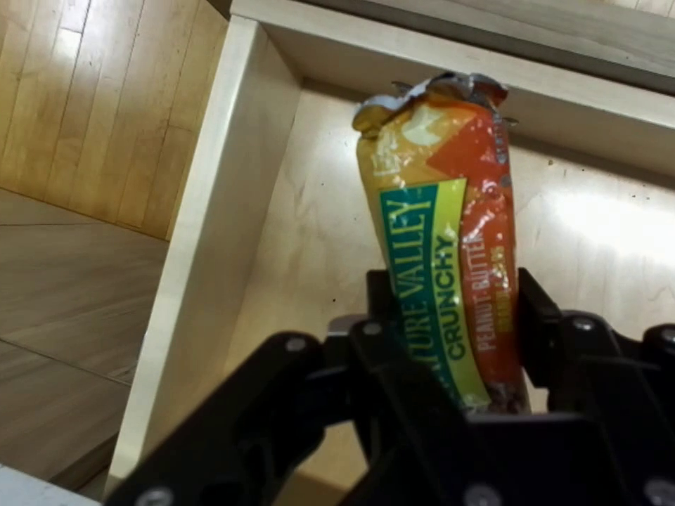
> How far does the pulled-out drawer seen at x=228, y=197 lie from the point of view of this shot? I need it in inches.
9.9 inches
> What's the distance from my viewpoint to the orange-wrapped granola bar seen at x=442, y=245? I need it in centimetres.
14.4 centimetres
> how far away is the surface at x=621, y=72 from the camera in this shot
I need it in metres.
0.191 metres
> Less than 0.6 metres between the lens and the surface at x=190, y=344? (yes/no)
yes
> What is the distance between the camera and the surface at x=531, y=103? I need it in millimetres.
221 millimetres
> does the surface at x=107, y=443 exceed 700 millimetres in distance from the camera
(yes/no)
no
